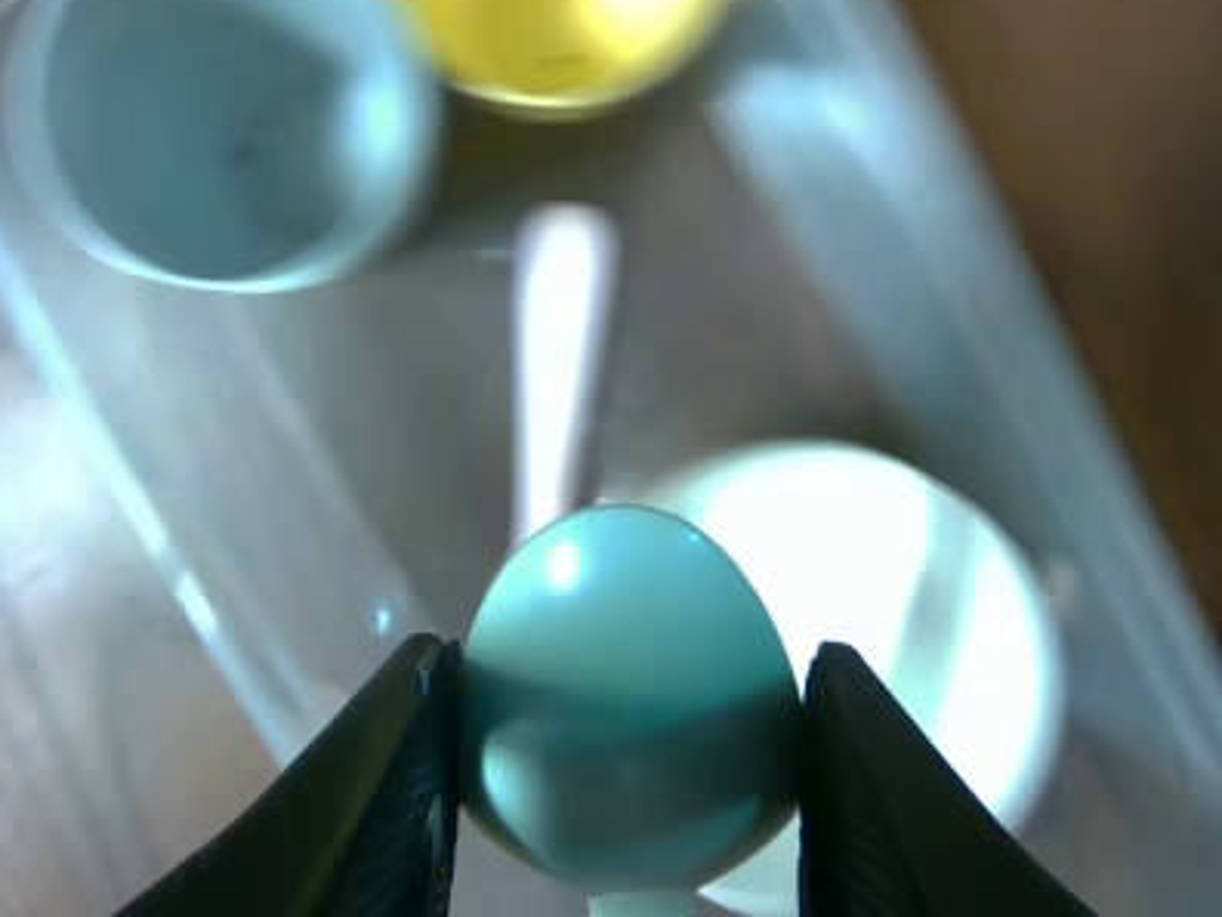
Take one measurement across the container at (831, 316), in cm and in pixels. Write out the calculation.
Physical size ≈ 28.1 cm
Edges: (204, 635), (1001, 214)
Apparent size = √((1001 - 204)² + (635 - 214)²) = 901 px
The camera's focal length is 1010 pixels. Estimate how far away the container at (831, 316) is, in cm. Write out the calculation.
Distance from the camera = focal length × physical size / apparent size = 1010 × 28.1 / 901 = 31.5 cm
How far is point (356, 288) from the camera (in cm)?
30.5
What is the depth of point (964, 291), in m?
0.317
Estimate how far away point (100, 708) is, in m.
0.306
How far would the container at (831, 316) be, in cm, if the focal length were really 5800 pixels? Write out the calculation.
Distance from the camera = focal length × physical size / apparent size = 5800 × 28.1 / 901 = 180.9 cm
